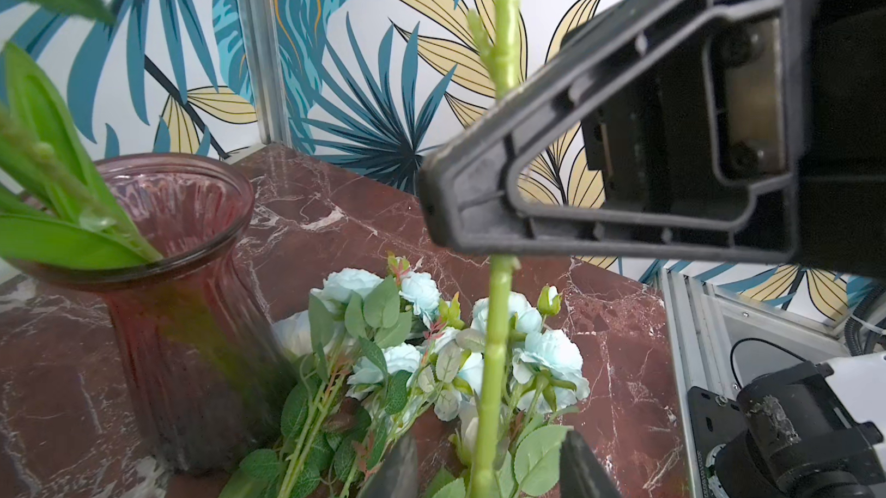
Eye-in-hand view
(1) Swiping the vase seen at [211, 378] away from the gripper: left or right, from the camera's view? Answer in JSON.
Solution: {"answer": "left"}
(2) Which direction, right or left as seen by the camera, moves the green stem seen at [501, 269] horizontally farther from the vase seen at [211, 378]? Answer in JSON.
Solution: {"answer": "right"}
